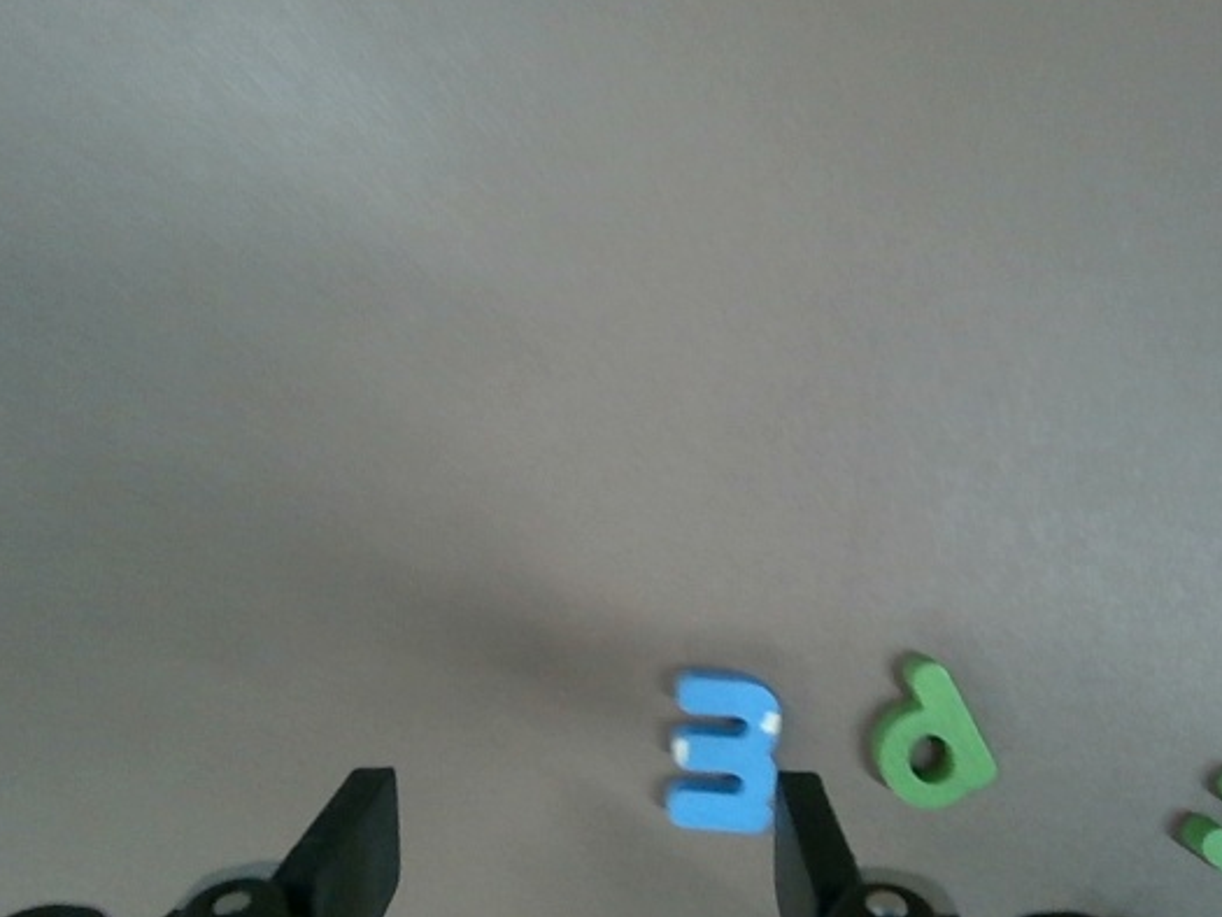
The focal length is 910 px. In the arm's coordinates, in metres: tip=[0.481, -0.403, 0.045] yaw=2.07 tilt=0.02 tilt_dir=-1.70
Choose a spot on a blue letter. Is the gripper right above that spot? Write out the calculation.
Blue letter: pixel (722, 755)
Where the gripper would land: (601, 743)
Gap right in the picture ≈ 0.029 m
Gap up in the picture ≈ -0.001 m
Picture right, in the arm's axes = (cos(yaw), sin(yaw)) = (cos(2.07), sin(2.07)) = (-0.479, 0.878)
Picture up, in the arm's axes = (-sin(yaw), cos(yaw)) = (-0.878, -0.479)
Move = gap right × picture right + gap up × picture up = 0.029 × (-0.479, 0.878) + (-0.001) × (-0.878, -0.479) = (-0.013, 0.026) m
New position = tip + move = (0.481, -0.403) + (-0.013, 0.026) = (0.468, -0.377) m
Length of the move = √((-0.013)² + 0.026²) = 0.029 m
Lined up (within 0.02 m)? 0.029 ≥ 0.02, so no
